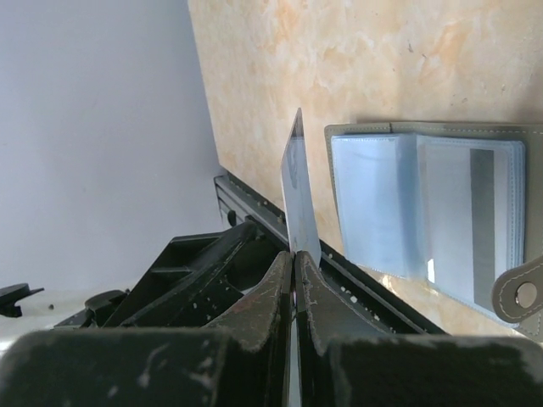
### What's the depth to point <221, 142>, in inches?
Around 25.6 in.

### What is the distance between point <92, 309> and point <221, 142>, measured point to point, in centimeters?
Around 38.3 cm.

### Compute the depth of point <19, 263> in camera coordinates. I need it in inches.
Around 27.1 in.

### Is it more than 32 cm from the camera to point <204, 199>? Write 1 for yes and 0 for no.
1

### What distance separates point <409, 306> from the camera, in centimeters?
Around 27.3 cm.

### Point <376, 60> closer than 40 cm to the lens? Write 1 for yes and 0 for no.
1

